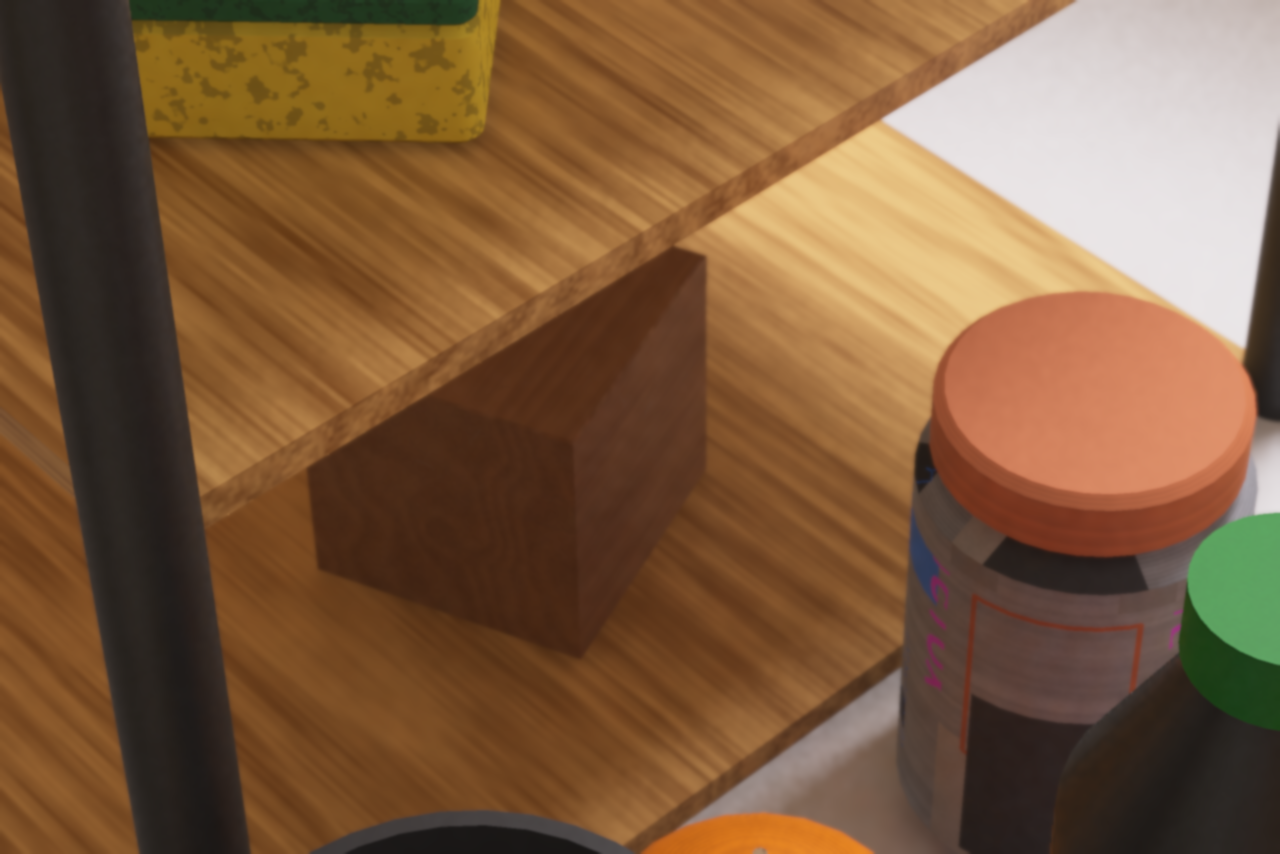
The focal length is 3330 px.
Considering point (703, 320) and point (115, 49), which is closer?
point (115, 49)

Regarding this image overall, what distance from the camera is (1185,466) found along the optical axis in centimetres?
56.6

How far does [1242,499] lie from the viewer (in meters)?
0.58

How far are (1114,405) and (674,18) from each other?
10.1 cm

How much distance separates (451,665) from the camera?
0.67 meters

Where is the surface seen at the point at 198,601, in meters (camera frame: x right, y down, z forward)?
(-0.065, 0.026, 0.490)

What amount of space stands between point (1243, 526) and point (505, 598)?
226 mm

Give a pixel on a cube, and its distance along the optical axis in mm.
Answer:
(534,466), 635 mm

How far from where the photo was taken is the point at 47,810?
64.1 centimetres

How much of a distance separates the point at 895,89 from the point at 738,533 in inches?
6.01

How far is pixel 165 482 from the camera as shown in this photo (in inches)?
18.54

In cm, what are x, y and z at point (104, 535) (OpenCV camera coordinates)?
(-7.7, 1.6, 47.6)

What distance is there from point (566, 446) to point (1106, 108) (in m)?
0.23

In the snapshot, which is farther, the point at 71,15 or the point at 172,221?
the point at 172,221

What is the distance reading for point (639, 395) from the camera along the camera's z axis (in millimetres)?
653

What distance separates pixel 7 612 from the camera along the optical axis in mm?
679

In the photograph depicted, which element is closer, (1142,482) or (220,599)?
(1142,482)

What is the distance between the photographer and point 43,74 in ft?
1.37
